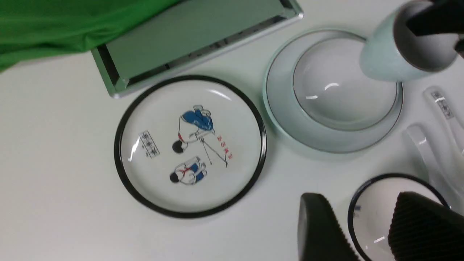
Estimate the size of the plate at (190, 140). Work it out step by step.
True span ~ 18.6 cm
Opposite edges: (114, 146), (265, 146)
Span in the image = 265 - 114 = 151 px
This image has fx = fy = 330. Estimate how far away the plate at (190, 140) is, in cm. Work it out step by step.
Depth = focal length * true span / span in the image = 330 * 18.6 / 151 = 40.6 cm
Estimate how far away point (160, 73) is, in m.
0.449
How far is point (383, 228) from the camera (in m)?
0.388
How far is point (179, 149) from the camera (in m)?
0.420
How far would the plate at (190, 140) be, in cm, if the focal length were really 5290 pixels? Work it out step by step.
Depth = focal length * true span / span in the image = 5290 * 18.6 / 151 = 651.6 cm
